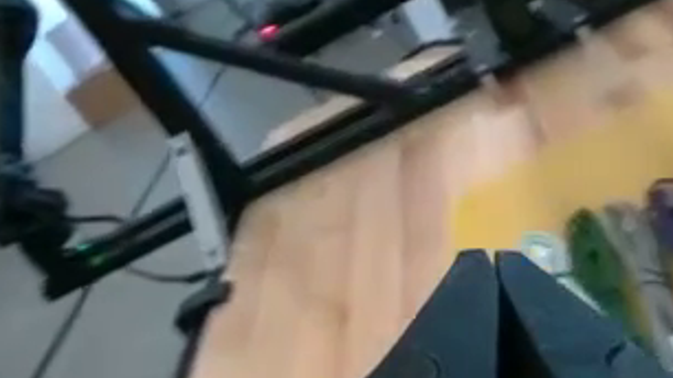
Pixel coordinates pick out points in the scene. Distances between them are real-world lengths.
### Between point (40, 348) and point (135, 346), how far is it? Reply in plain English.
Close to 66.6 centimeters.

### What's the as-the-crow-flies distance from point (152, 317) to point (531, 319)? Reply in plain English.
The distance is about 276.8 centimeters.

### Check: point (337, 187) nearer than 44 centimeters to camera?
No.

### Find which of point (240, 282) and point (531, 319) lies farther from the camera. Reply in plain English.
Point (240, 282) is deeper.

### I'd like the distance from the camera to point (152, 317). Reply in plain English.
I'd estimate 272.5 centimeters.

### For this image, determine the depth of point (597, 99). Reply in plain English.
The camera is 59.2 centimeters from point (597, 99).

